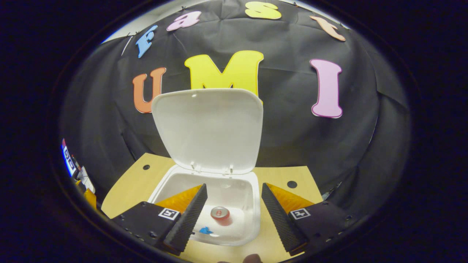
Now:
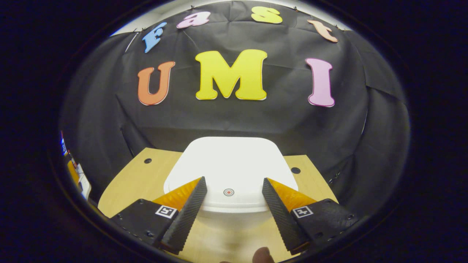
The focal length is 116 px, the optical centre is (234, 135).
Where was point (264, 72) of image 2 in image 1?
[260, 78]
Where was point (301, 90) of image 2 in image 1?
[303, 98]
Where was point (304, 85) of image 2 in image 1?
[307, 92]
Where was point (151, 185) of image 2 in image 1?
[151, 190]
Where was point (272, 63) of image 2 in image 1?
[270, 65]
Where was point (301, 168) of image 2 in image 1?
[298, 182]
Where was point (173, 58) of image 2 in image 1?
[164, 63]
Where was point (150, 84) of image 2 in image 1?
[144, 91]
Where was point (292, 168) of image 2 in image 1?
[288, 182]
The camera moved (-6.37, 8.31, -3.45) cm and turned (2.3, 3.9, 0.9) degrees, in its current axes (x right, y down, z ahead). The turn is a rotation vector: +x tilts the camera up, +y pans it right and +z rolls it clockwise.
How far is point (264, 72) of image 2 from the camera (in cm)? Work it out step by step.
Same point in image 1: (260, 78)
Lens distortion: too large to triangulate
Depth ≈ 45.2 cm
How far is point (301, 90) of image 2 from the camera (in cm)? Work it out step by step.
Same point in image 1: (303, 98)
Lens distortion: too large to triangulate
Depth ≈ 45.0 cm
